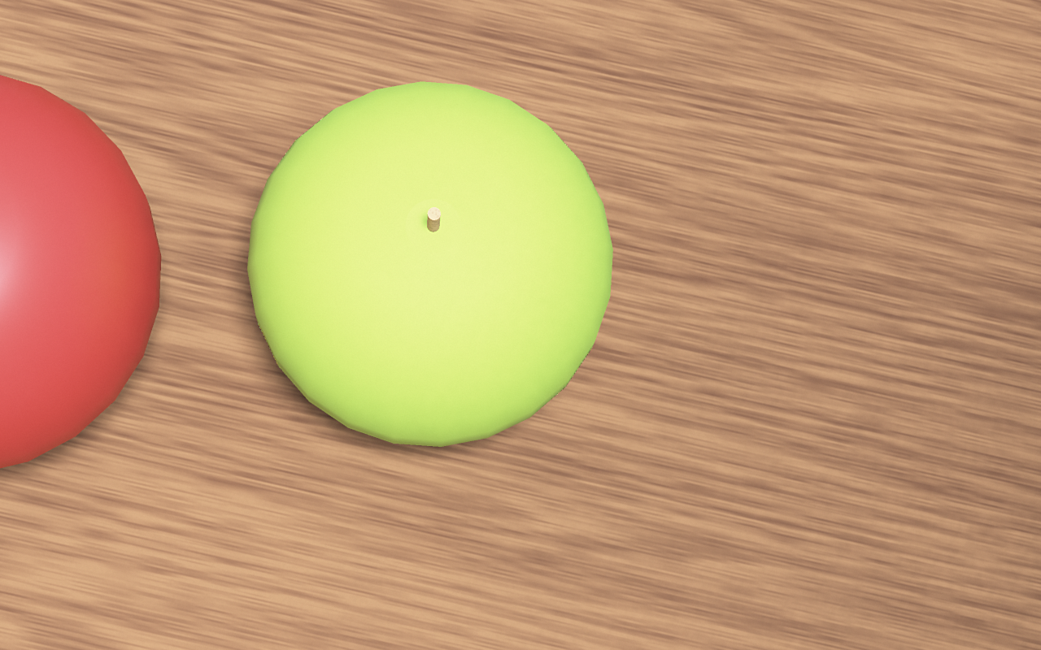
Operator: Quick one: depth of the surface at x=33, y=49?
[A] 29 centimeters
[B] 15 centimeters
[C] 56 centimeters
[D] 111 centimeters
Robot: [C] 56 centimeters
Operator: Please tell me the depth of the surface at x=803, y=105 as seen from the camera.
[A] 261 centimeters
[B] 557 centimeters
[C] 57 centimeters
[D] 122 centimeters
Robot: [C] 57 centimeters
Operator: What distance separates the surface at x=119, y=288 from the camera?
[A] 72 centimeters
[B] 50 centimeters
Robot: [B] 50 centimeters
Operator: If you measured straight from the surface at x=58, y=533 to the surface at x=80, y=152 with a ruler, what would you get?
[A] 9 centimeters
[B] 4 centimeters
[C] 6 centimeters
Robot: [A] 9 centimeters
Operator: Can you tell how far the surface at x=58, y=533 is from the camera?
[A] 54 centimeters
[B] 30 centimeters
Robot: [A] 54 centimeters
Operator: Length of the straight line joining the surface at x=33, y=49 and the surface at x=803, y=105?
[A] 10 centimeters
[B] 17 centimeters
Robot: [B] 17 centimeters
